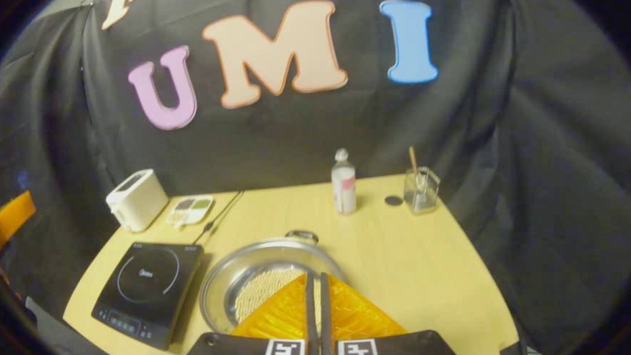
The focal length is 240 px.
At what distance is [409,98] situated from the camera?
2.190ft

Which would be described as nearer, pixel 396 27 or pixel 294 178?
pixel 396 27

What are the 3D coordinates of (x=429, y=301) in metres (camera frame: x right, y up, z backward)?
(0.221, -0.269, -0.344)

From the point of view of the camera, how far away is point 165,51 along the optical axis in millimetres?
524

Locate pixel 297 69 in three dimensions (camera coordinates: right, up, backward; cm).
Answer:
(-5.2, 35.8, -60.6)

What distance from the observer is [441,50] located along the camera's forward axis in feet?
1.86

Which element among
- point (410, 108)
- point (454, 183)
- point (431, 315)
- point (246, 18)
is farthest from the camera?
point (454, 183)

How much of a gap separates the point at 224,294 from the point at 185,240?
0.29 metres

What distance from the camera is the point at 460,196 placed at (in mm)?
868

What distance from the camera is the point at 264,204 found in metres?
0.73

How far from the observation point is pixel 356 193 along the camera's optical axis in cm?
73.8

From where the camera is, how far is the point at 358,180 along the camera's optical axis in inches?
31.86

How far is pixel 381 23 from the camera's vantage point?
0.53 meters

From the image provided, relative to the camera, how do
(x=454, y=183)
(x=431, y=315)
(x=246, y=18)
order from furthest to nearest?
(x=454, y=183) → (x=246, y=18) → (x=431, y=315)

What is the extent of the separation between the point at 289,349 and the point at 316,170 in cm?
72.8

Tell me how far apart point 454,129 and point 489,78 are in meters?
0.29

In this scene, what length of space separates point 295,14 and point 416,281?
2.745 feet

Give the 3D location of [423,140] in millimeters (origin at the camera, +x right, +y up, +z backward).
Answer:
(371, 146, -722)

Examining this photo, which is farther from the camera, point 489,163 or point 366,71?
point 489,163

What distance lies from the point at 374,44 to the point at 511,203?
869mm

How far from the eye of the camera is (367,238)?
543 millimetres

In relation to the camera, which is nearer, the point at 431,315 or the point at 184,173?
the point at 431,315

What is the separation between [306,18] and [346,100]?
31.9 centimetres
